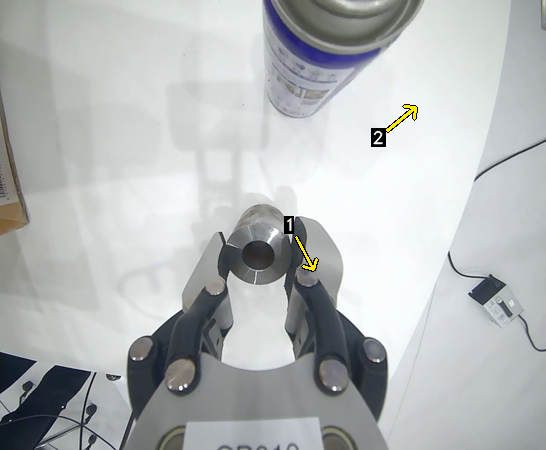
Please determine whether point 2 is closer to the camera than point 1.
no

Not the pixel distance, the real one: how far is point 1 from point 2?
13.4 cm

